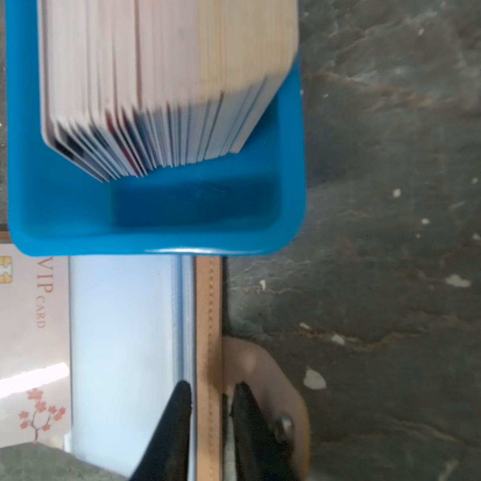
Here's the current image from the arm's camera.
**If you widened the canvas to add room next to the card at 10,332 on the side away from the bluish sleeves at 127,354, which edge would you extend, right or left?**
left

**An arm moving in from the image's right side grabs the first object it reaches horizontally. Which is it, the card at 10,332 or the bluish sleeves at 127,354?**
the bluish sleeves

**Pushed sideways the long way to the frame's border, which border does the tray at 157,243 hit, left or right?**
right

